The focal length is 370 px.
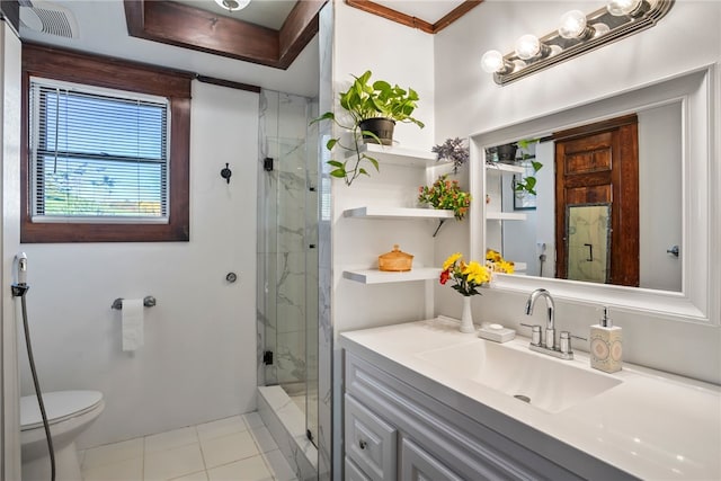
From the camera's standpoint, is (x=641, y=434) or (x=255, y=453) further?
(x=255, y=453)

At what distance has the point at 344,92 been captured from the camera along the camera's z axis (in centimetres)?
163

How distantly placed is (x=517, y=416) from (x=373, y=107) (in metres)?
1.22

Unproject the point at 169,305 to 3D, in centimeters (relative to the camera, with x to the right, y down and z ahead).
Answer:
(-122, 42, 236)

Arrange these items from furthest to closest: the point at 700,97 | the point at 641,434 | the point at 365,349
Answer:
the point at 365,349
the point at 700,97
the point at 641,434

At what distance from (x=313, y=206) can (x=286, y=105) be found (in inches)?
38.6

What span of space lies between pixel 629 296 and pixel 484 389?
0.60m

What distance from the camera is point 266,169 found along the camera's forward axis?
2.63 meters

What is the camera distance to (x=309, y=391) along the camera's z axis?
2.06 metres

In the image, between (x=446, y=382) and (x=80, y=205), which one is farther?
(x=80, y=205)

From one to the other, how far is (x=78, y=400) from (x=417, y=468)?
1764 mm

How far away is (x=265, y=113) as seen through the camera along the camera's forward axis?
2.65 m

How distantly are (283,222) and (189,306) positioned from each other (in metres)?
0.84

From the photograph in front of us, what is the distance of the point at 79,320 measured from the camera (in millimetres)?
2141

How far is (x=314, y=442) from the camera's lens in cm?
189

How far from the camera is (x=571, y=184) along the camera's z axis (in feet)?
4.36

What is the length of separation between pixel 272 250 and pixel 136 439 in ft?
4.67

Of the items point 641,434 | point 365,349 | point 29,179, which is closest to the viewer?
point 641,434

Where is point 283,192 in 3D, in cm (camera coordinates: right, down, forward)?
(-56, -35, 267)

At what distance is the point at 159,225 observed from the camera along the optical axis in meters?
2.33

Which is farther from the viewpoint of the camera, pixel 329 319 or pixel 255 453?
pixel 255 453

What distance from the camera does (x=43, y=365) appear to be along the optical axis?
206 centimetres

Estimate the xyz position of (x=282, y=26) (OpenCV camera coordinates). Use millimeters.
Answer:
(-460, -1259, 2166)
